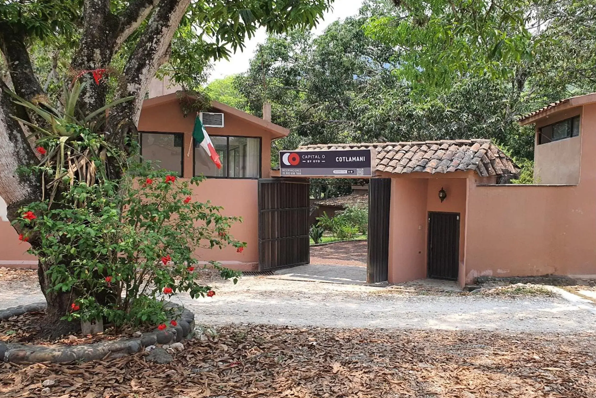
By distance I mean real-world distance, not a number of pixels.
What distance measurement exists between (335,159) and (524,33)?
6.19 metres

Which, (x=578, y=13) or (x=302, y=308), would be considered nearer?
(x=302, y=308)

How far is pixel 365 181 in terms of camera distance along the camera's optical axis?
2748 cm

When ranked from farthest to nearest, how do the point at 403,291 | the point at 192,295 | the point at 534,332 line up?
1. the point at 403,291
2. the point at 534,332
3. the point at 192,295

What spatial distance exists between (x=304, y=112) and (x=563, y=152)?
13757 millimetres

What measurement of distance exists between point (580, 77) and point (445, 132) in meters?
5.24

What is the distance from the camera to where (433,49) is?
10.2 metres

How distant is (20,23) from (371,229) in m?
8.26

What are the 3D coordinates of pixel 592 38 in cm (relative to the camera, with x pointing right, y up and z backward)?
(1038, 563, -1741)

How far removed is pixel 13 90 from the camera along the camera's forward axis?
6218 millimetres

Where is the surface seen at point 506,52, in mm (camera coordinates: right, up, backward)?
(3098, 2166, -7387)

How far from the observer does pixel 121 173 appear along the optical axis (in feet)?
18.4

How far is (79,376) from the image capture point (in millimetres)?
4383

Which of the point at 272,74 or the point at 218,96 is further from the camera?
the point at 218,96

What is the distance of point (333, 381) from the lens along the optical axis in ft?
14.6

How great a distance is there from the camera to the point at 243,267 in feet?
44.6

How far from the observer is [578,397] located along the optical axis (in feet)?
13.4

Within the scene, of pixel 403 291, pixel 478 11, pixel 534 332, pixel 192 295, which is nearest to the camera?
pixel 192 295

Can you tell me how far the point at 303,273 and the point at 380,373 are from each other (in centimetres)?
911

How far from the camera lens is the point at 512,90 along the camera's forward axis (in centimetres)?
2081

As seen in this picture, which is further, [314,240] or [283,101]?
[283,101]

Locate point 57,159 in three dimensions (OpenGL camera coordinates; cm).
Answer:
(-237, 39, -507)

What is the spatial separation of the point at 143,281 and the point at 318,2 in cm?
457
